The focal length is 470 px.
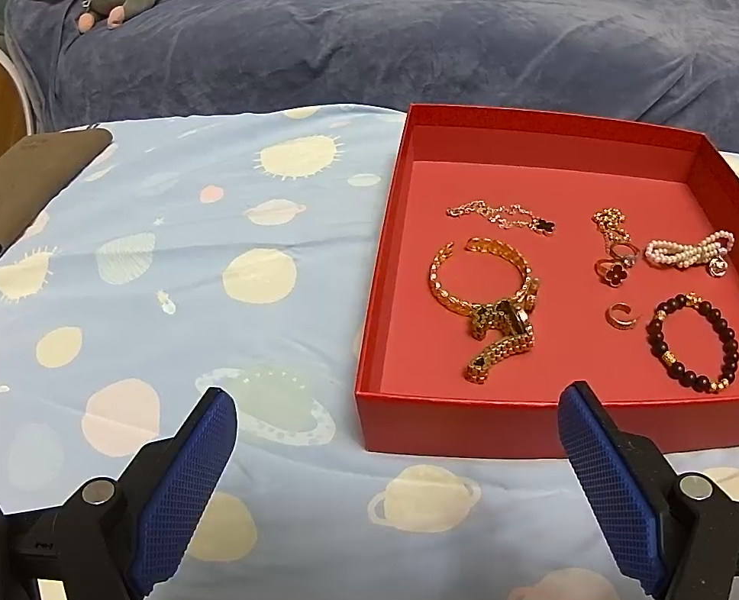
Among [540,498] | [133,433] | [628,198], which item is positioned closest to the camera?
[540,498]

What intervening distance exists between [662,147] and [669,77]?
0.554 meters

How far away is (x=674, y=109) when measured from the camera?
0.688 metres

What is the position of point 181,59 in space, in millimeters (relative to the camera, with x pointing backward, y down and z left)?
(-810, -475, 387)

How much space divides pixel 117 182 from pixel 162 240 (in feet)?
0.376

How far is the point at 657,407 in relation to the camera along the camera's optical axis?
0.152 metres

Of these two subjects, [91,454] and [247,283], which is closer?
[91,454]

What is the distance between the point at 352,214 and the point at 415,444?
175 mm

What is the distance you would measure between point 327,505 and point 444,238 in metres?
0.177

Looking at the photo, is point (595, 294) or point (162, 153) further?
point (162, 153)

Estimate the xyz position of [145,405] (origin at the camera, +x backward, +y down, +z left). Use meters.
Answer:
(-0.218, 0.055, 0.114)

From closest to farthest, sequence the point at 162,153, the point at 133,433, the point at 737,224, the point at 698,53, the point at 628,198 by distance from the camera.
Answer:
the point at 133,433
the point at 737,224
the point at 628,198
the point at 162,153
the point at 698,53

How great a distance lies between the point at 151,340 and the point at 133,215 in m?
0.132

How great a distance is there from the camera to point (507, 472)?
0.188m

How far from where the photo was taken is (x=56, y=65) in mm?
855

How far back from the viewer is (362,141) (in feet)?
1.253

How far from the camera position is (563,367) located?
0.222 m

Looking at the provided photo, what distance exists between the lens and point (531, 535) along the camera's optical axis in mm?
167

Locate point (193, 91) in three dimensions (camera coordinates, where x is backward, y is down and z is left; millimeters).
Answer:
(-845, -412, 363)

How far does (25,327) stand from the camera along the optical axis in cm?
25.5

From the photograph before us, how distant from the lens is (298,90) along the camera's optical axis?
0.820 m

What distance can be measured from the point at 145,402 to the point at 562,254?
25.4 cm
